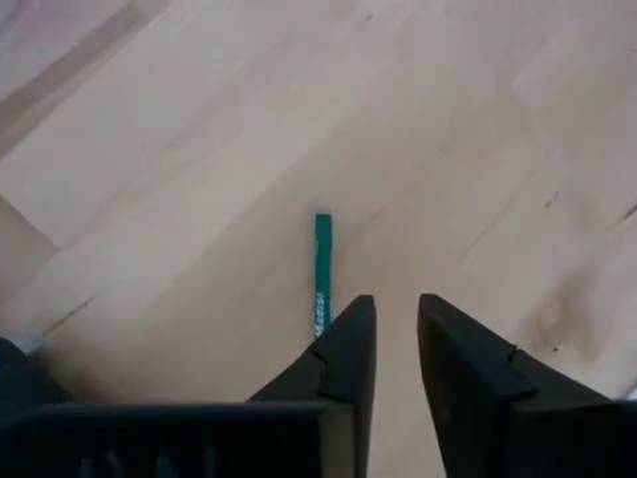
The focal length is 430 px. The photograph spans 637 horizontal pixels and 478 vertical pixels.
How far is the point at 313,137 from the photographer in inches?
8.49

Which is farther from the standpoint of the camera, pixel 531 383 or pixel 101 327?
pixel 101 327

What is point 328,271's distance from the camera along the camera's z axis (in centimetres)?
21.6

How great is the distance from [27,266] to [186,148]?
0.094 meters

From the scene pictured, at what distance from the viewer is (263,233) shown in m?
0.216

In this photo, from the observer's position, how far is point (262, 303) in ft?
0.713

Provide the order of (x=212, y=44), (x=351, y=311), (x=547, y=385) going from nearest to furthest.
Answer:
1. (x=547, y=385)
2. (x=351, y=311)
3. (x=212, y=44)

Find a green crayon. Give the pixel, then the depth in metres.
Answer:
(321, 271), 0.216 metres

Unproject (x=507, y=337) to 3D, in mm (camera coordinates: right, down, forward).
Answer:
(101, 53, 221)

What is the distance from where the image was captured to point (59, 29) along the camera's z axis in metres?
0.212

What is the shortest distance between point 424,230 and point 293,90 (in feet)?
0.313

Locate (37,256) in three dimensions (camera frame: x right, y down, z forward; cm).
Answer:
(-13.3, 0.9, 21.4)

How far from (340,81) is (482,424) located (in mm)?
188

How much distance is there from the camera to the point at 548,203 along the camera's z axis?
0.219 m

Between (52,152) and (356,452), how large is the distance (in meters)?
0.210

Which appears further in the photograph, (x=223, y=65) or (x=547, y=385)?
(x=223, y=65)

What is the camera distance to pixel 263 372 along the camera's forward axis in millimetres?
218

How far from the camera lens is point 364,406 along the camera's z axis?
0.074m
